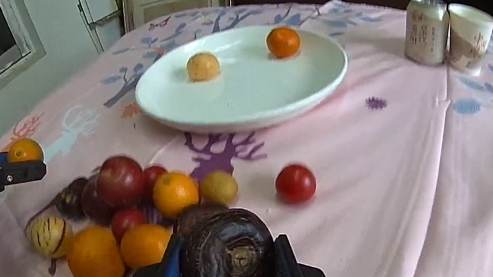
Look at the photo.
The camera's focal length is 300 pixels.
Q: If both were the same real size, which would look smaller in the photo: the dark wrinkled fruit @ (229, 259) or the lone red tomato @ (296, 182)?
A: The lone red tomato.
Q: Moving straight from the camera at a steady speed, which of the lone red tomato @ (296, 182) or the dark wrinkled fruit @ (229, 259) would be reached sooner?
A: The dark wrinkled fruit.
